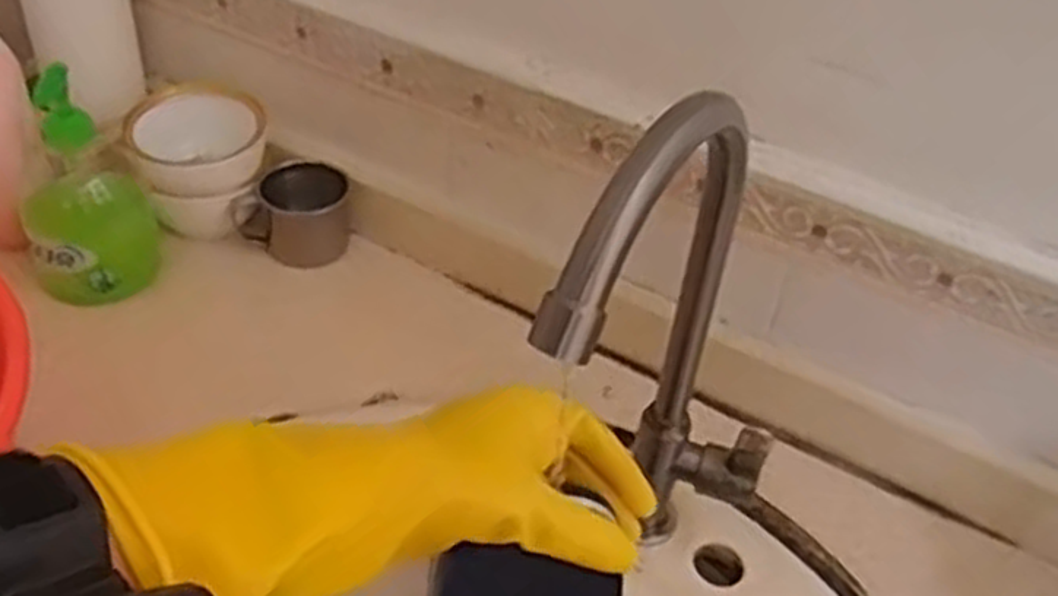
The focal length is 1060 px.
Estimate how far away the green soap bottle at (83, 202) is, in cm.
71.9
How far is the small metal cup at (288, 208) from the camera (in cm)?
78.6
